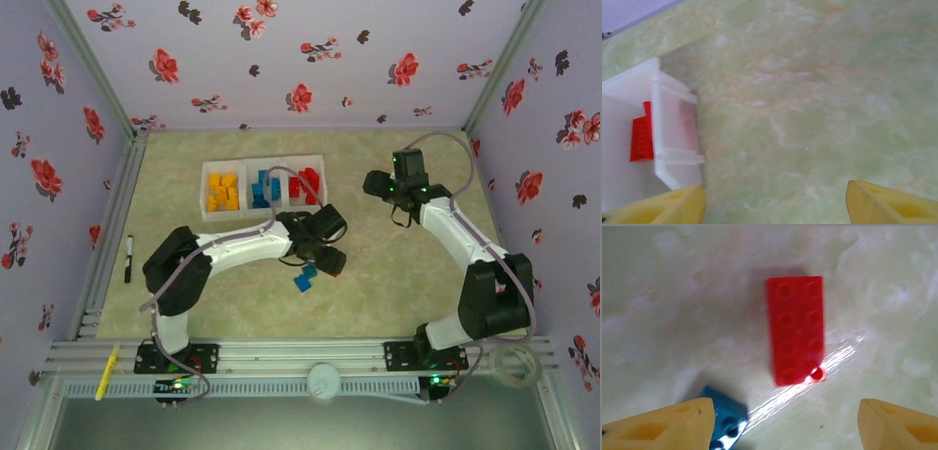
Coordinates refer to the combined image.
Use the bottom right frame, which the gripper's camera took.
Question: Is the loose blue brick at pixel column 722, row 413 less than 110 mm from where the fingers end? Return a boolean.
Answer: true

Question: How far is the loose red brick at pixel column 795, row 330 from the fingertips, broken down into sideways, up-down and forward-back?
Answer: right by 5 mm, up by 6 mm and forward by 44 mm

